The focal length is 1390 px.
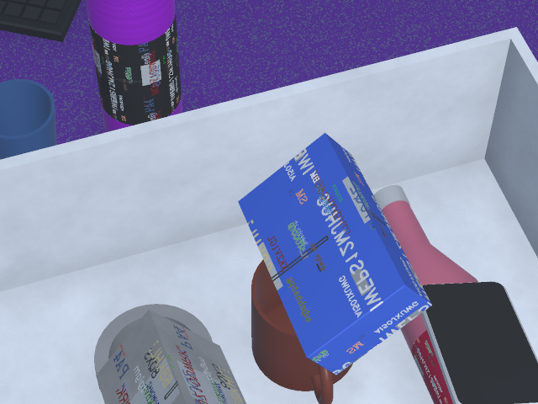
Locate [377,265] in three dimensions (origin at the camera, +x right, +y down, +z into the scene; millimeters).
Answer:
(79, 47, 1019)

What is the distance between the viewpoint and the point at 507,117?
4.010 ft

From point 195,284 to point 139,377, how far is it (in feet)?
0.646

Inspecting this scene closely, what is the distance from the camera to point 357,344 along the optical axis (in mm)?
1030

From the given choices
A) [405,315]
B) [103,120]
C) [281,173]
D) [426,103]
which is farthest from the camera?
[103,120]

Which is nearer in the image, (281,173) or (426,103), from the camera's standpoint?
(281,173)

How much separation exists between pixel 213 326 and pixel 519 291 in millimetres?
271

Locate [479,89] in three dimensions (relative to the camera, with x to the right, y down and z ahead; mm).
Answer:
(184, -98, 1213)

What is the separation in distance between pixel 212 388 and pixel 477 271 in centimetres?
31.5

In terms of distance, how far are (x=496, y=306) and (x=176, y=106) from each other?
36.6 centimetres

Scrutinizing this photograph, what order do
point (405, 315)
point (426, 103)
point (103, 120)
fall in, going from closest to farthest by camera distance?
point (405, 315)
point (426, 103)
point (103, 120)

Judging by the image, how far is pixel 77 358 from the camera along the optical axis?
117.9 centimetres

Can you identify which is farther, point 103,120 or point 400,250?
point 103,120

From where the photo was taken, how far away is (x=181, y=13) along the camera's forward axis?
4.638 feet

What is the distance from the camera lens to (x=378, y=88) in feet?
3.817

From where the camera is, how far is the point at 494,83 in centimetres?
121.3

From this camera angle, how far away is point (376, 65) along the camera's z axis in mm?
1150

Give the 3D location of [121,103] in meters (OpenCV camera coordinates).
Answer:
(-0.133, -0.089, 1.255)

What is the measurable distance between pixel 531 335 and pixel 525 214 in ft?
0.372

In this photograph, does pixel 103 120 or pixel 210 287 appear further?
pixel 103 120

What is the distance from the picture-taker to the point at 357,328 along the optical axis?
3.333ft

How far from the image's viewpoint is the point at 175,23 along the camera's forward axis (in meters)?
1.213

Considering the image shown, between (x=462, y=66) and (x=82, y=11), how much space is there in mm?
433
